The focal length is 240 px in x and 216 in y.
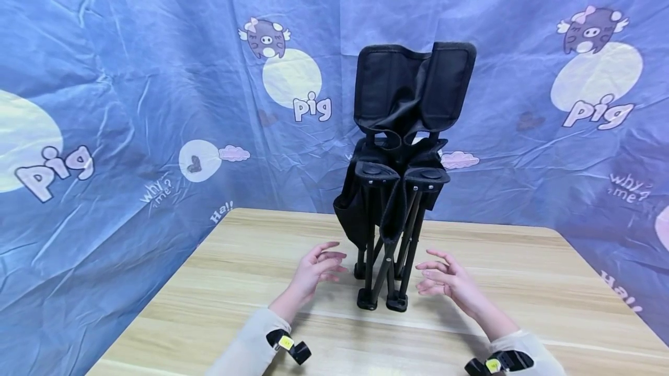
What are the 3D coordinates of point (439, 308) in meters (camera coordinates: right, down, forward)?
(0.230, 0.278, 0.504)

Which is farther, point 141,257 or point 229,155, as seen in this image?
point 229,155

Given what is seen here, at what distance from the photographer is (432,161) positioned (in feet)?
1.178

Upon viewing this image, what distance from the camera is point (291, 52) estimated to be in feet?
1.755

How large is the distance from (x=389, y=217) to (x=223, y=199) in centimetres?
62.3

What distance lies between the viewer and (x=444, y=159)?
635mm

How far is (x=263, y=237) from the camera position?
2.298ft

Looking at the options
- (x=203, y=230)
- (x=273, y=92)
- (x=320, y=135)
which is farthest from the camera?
(x=203, y=230)

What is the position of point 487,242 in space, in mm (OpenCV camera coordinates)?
(400, 151, 611)

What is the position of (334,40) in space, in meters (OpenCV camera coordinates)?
(0.010, -0.346, 0.508)

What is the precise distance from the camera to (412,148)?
1.215 feet

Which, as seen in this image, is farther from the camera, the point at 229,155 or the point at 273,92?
the point at 229,155

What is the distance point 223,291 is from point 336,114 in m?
0.541

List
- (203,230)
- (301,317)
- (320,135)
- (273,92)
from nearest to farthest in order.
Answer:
(301,317) → (273,92) → (320,135) → (203,230)

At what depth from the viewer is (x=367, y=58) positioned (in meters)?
0.325

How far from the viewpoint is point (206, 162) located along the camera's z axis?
0.686m

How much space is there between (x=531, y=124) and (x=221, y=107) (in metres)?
0.732

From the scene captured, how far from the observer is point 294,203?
2.604ft

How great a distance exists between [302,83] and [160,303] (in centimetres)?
63.3

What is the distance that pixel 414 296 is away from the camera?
1.730 ft

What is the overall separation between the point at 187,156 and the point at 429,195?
0.595 m

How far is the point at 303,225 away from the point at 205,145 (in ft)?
1.230
